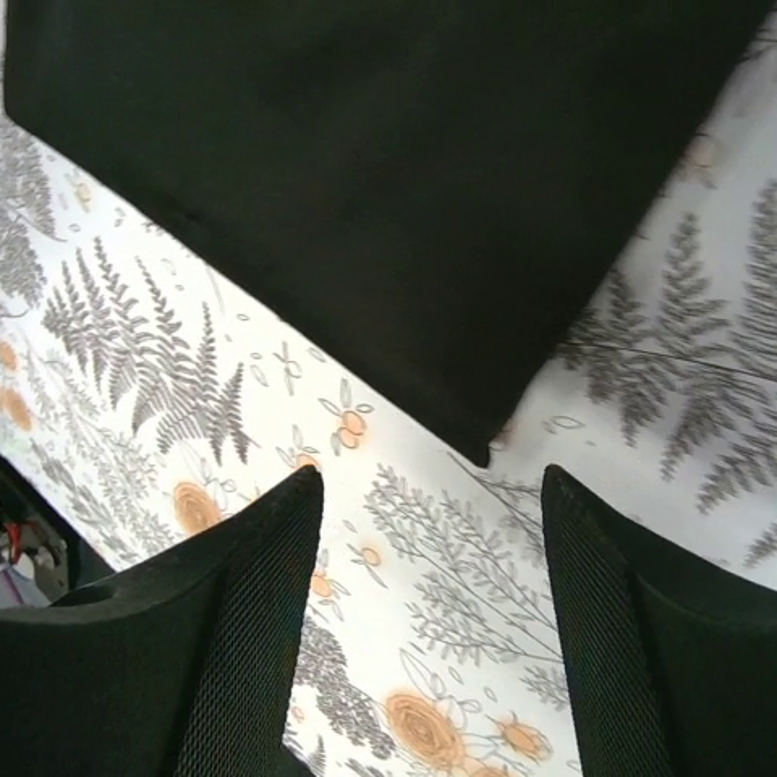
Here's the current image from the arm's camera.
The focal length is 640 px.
Query: The black cloth near (x=423, y=178) within 40 millimeters of the fingers' ends?
a) No
b) Yes
Result: a
